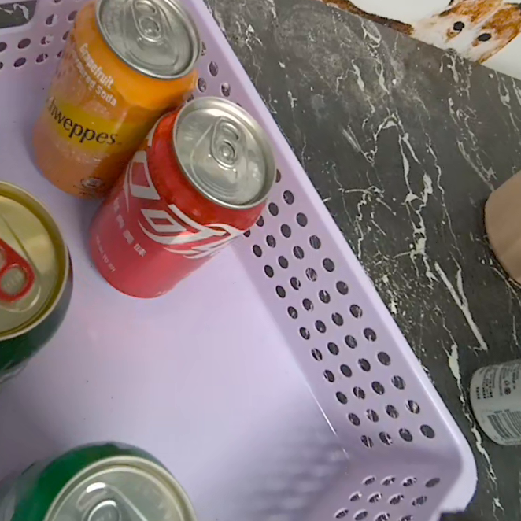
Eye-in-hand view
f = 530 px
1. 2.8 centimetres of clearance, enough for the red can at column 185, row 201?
nope
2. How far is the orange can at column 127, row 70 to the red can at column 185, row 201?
Roughly 6.2 centimetres.
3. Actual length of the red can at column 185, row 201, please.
Around 11.8 centimetres, longest side.
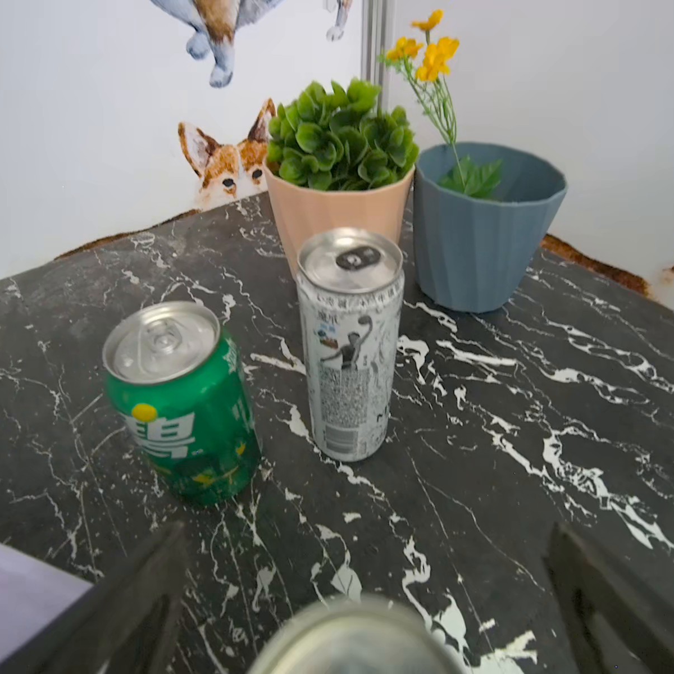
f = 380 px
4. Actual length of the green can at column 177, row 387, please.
Around 11.8 centimetres, longest side.
